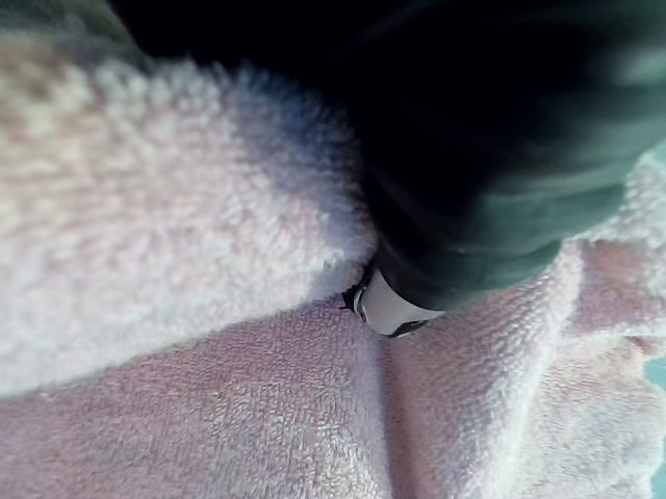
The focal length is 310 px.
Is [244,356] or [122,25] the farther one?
[244,356]

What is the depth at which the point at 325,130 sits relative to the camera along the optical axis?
0.234 ft

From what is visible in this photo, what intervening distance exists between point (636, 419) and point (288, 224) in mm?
138

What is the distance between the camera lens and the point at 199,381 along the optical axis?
0.313 feet

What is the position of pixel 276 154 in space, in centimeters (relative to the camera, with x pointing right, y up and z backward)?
(-1.4, 2.3, -6.9)

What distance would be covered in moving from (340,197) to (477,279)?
0.04 m

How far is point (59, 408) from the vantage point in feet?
0.31

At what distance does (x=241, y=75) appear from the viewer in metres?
0.06

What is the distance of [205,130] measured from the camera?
6.1 centimetres

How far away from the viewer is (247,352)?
0.10 meters

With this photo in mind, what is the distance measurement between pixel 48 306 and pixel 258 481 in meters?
0.07

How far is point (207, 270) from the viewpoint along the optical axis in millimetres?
75

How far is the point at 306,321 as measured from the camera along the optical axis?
9.9 centimetres

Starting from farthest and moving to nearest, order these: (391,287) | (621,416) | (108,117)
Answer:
(621,416) → (391,287) → (108,117)

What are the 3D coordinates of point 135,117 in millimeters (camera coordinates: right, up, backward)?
(-37, 25, -56)

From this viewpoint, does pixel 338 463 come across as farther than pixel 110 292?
Yes

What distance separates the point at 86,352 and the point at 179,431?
3.4 cm

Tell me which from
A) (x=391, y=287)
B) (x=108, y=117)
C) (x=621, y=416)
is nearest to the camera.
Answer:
(x=108, y=117)

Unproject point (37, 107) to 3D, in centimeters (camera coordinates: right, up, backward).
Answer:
(-4.9, 2.5, -5.0)

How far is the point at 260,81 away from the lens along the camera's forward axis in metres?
0.06

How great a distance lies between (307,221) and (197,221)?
0.080 feet
